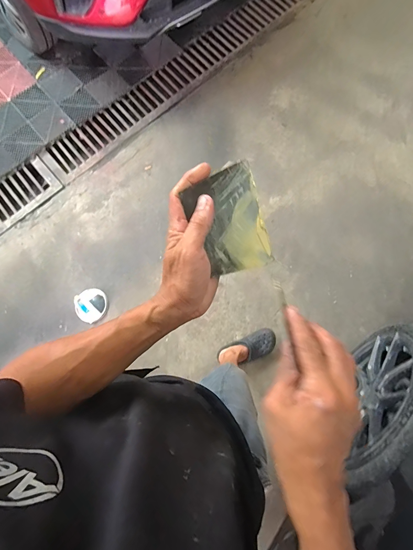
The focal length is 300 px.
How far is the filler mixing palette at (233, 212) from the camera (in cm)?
34.2
